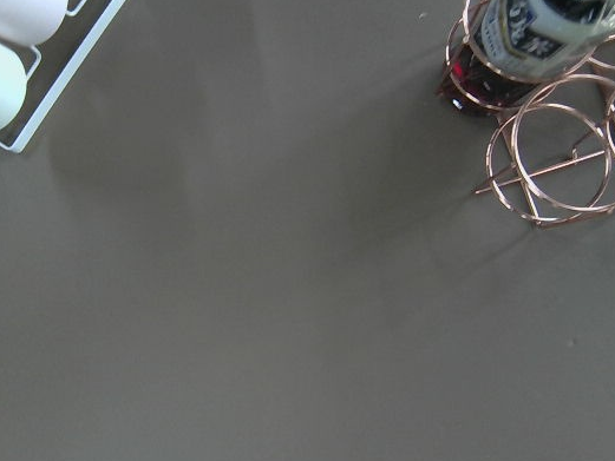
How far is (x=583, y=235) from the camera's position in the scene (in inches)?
17.57

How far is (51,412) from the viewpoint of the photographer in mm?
449

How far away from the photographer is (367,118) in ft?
1.519

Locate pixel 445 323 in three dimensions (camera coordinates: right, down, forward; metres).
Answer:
(0.111, 0.075, 0.443)

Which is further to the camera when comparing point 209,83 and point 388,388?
point 209,83

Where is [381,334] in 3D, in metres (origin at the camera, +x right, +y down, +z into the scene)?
(0.060, 0.084, 0.444)

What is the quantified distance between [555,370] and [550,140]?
0.185 meters

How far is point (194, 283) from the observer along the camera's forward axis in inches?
17.91

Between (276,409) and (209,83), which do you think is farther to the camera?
(209,83)

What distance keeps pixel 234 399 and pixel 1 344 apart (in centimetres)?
20.5

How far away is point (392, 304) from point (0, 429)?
34.5cm

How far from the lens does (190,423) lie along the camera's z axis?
0.443m

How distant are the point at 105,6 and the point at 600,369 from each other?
50.9 centimetres

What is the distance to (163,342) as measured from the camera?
0.451m

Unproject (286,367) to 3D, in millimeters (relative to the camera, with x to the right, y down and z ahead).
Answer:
(-17, 112, 444)

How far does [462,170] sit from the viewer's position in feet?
1.494

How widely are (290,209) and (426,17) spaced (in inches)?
7.76

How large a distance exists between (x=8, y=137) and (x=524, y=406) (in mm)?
484

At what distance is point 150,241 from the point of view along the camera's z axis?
460 mm

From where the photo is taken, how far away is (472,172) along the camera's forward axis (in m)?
0.455
